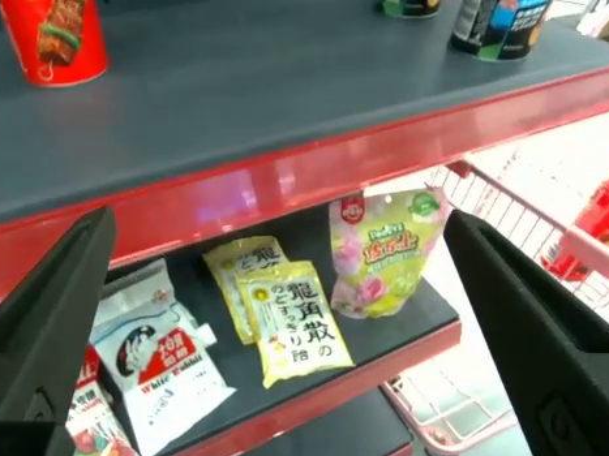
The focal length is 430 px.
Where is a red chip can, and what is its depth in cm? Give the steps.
Position in the image: (52, 26)
Endpoints: (13, 43), (103, 43)
Apparent size = 103 - 13 = 90 px
True size ≈ 6.2 cm
Distance = focal length · true size / apparent size = 430 · 6.2 / 90 = 29.6 cm
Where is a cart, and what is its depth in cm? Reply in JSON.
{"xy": [441, 401], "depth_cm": 104.0}
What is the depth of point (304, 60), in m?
0.35
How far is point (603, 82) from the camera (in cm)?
36.5
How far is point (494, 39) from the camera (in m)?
0.34
